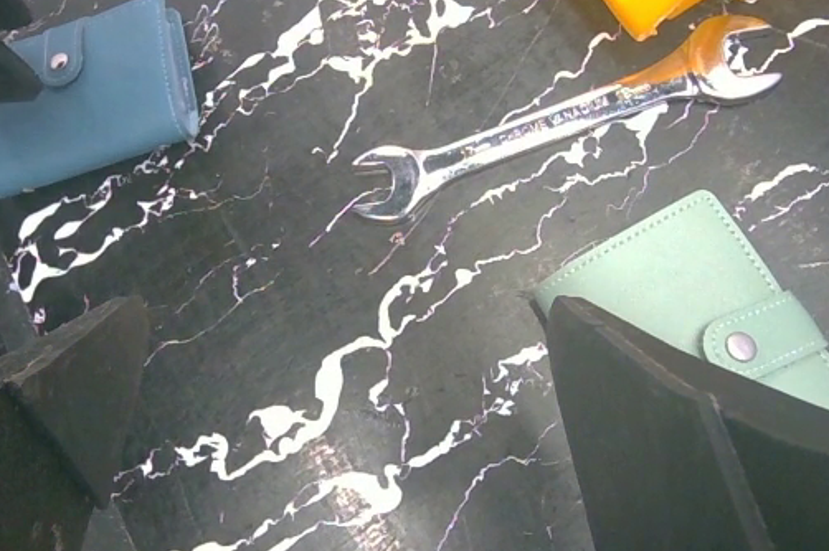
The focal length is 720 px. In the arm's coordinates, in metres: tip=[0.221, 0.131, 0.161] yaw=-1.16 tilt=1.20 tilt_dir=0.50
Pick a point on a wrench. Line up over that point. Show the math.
Wrench: at (560, 122)
Going straight down, the gripper lands at: (410, 376)
Gap right in the picture ≈ 0.067 m
Gap up in the picture ≈ 0.102 m
Picture right, in the arm's axes = (cos(yaw), sin(yaw)) = (cos(-1.16), sin(-1.16)) = (0.399, -0.917)
Picture up, in the arm's axes = (-sin(yaw), cos(yaw)) = (0.917, 0.399)
Move = gap right · picture right + gap up · picture up = 0.067 · (0.399, -0.917) + 0.102 · (0.917, 0.399) = (0.120, -0.021) m
Target = tip + move = (0.221, 0.131) + (0.120, -0.021) = (0.341, 0.110) m
Length of the move = √(0.120² + (-0.021)²) = 0.122 m
Lined up already (within 0.02 m)? 0.122 ≥ 0.02, so no
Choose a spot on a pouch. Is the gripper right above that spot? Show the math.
Pouch: at (710, 297)
Going straight down, the gripper lands at: (410, 376)
Gap right in the picture ≈ 0.108 m
Gap up in the picture ≈ 0.021 m
Picture right, in the arm's axes = (cos(yaw), sin(yaw)) = (cos(-1.16), sin(-1.16)) = (0.399, -0.917)
Picture up, in the arm's axes = (-sin(yaw), cos(yaw)) = (0.917, 0.399)
Move = gap right · picture right + gap up · picture up = 0.108 · (0.399, -0.917) + 0.021 · (0.917, 0.399) = (0.062, -0.091) m
Target = tip + move = (0.221, 0.131) + (0.062, -0.091) = (0.283, 0.040) m
Length of the move = √(0.062² + (-0.091)²) = 0.110 m
Lined up (within 0.02 m)? 0.110 ≥ 0.02, so no
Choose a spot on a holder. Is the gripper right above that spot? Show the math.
Holder: at (88, 91)
Going straight down, the gripper lands at: (410, 376)
Gap right in the picture ≈ -0.142 m
Gap up in the picture ≈ 0.130 m
Picture right, in the arm's axes = (cos(yaw), sin(yaw)) = (cos(-1.16), sin(-1.16)) = (0.399, -0.917)
Picture up, in the arm's axes = (-sin(yaw), cos(yaw)) = (0.917, 0.399)
Move = gap right · picture right + gap up · picture up = -0.142 · (0.399, -0.917) + 0.130 · (0.917, 0.399) = (0.063, 0.182) m
Target = tip + move = (0.221, 0.131) + (0.063, 0.182) = (0.284, 0.313) m
Length of the move = √(0.063² + 0.182²) = 0.193 m
Lined up (within 0.02 m)? 0.193 ≥ 0.02, so no
